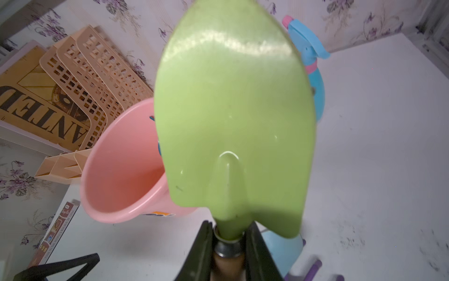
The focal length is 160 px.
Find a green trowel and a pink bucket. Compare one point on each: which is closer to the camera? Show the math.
Green trowel: at (234, 109), depth ≈ 6.3 cm
Pink bucket: at (128, 177), depth ≈ 34.4 cm
Compare the depths: 6.3 < 34.4
Closer to the camera: green trowel
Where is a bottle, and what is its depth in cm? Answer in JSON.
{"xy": [306, 41], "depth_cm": 24.5}
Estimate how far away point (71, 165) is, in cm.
54.8
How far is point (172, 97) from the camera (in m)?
0.065
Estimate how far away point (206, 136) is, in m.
0.069
